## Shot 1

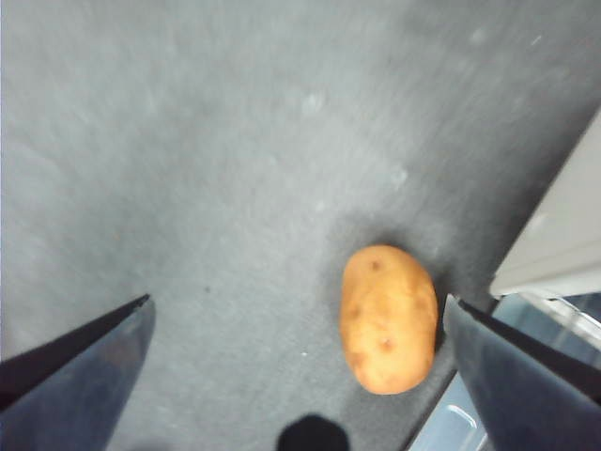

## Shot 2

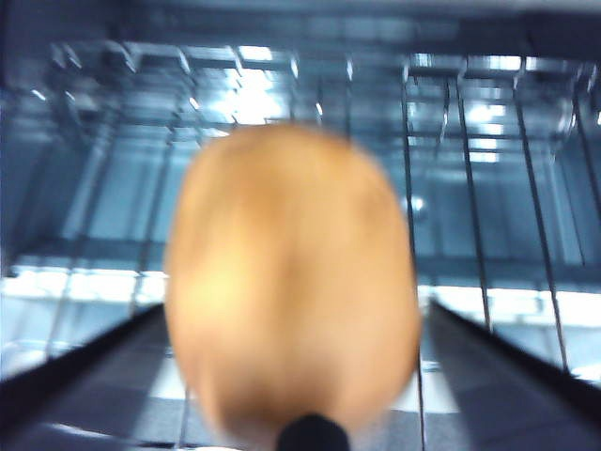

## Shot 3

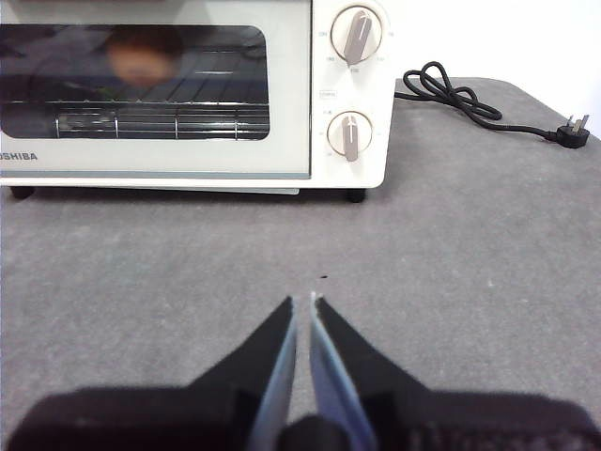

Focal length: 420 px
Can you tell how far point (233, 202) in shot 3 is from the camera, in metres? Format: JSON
{"answer_m": 0.402}

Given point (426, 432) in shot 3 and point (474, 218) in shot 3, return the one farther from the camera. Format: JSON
{"answer": "point (474, 218) in shot 3"}

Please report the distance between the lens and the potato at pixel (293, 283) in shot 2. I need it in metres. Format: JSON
{"answer_m": 0.082}

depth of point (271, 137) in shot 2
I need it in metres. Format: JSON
{"answer_m": 0.097}

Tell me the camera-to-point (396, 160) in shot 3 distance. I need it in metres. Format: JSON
{"answer_m": 0.487}

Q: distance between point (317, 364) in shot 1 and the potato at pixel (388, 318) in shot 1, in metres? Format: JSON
{"answer_m": 0.078}

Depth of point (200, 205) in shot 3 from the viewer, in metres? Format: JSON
{"answer_m": 0.396}

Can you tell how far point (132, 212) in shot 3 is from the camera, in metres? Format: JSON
{"answer_m": 0.384}

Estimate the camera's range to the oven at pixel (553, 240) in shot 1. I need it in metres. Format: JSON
{"answer_m": 0.217}

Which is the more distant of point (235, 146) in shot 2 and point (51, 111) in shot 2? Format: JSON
{"answer": "point (51, 111) in shot 2"}

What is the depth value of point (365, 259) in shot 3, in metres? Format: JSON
{"answer_m": 0.337}

